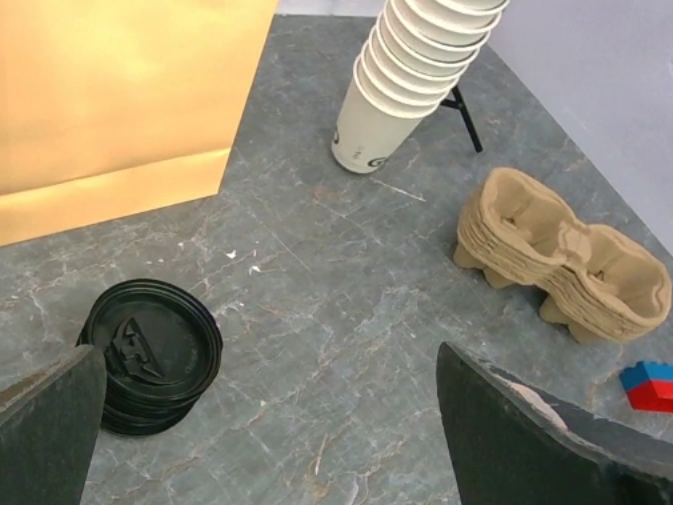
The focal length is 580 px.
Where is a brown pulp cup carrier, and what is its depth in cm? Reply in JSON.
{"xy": [547, 231], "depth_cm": 59.0}
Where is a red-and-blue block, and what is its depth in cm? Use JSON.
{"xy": [660, 387], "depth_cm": 56.5}
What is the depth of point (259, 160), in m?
0.601
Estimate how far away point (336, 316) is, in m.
0.523
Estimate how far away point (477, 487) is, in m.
0.118
